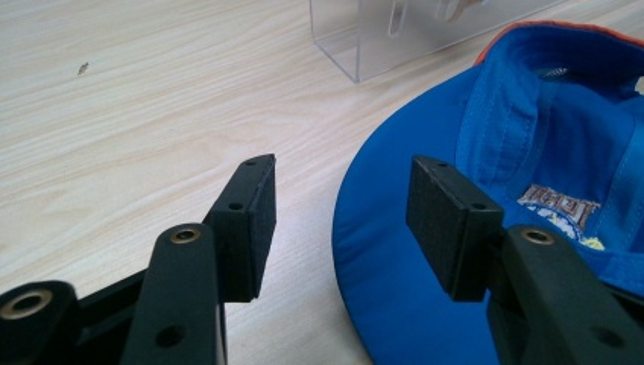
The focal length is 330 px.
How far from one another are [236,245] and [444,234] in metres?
0.05

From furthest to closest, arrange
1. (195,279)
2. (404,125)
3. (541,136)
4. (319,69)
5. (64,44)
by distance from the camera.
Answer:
(64,44) → (319,69) → (541,136) → (404,125) → (195,279)

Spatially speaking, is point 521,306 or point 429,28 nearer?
point 521,306

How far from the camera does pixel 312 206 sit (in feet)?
0.57

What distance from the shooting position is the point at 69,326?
0.186 feet

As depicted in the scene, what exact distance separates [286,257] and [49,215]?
0.13m

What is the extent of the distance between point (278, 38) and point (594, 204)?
23.7cm

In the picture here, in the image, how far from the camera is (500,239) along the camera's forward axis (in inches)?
3.02

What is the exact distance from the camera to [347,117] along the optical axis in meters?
0.21

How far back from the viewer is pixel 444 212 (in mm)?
83

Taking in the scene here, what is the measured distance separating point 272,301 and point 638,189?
16.6 cm

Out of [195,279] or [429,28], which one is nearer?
[195,279]

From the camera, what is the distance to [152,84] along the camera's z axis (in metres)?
0.24

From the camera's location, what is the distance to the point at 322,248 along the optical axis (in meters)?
0.16

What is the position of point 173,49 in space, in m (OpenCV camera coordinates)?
(-0.121, -0.109, 0.267)

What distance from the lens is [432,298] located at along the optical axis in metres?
0.12

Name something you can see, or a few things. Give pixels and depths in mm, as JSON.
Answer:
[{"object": "sewn label", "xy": [561, 201], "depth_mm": 161}]

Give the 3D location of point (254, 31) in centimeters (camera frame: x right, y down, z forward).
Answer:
(-5.7, -12.8, 27.7)
